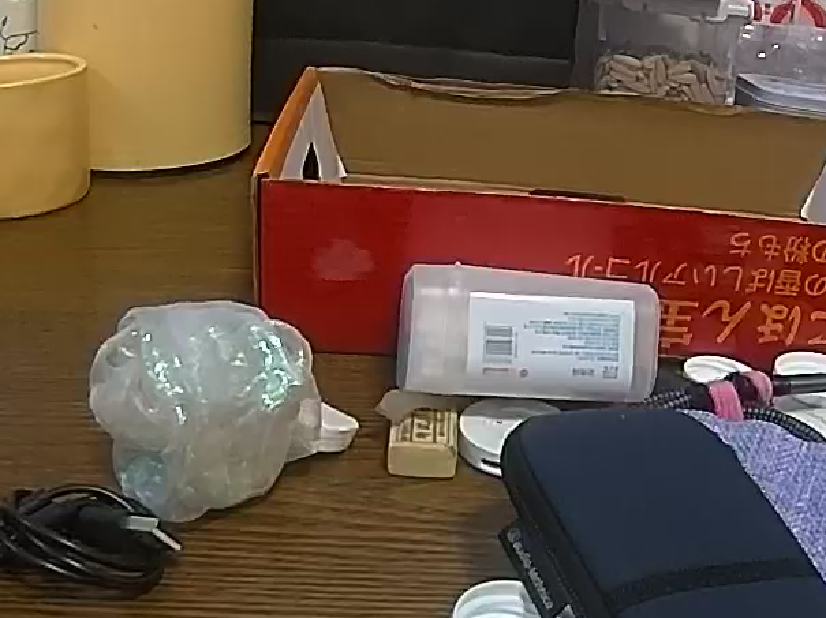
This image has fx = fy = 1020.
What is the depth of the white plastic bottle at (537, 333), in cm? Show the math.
Actual size ≈ 8.6 cm
Edge pixels: (397, 330), (659, 337)
Size in the image = sqrt((659 - 397)^2 + (337 - 330)^2) = 262 px
Distance from the camera = focal length * actual size / size in the image = 1020 * 8.6 / 262 = 33.5 cm
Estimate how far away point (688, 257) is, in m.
0.38
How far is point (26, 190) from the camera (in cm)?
50.7
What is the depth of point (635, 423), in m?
0.28
